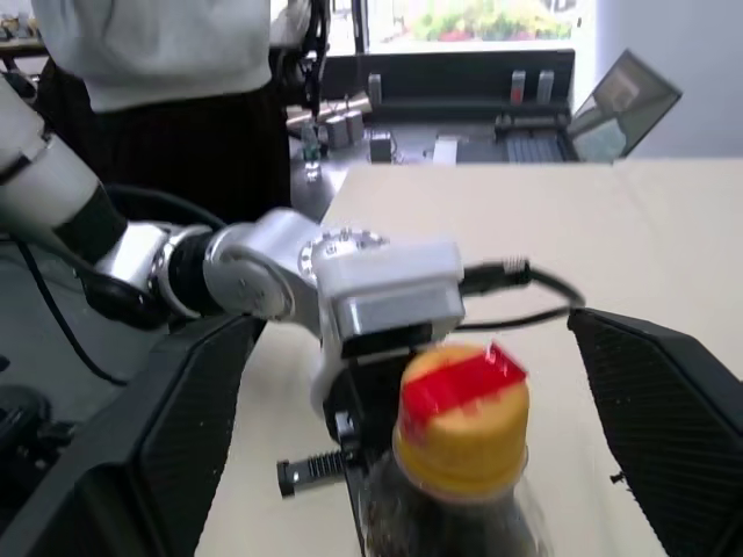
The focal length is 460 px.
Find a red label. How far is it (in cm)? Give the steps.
Location: (455, 385)
Edge pixels: (402, 413), (511, 358)
Apparent size = sqrt((511 - 402)**2 + (413 - 358)**2) = 122 px
Real size ~ 2.8 cm
Distance from the camera = focal length * real size / apparent size = 460 * 2.8 / 122 = 10.6 cm
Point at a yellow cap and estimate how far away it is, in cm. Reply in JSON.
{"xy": [468, 453], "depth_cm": 9.2}
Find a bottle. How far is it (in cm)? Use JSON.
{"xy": [447, 493], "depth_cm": 9.8}
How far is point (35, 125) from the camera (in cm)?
27.4
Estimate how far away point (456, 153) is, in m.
1.02
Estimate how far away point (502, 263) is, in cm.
17.1
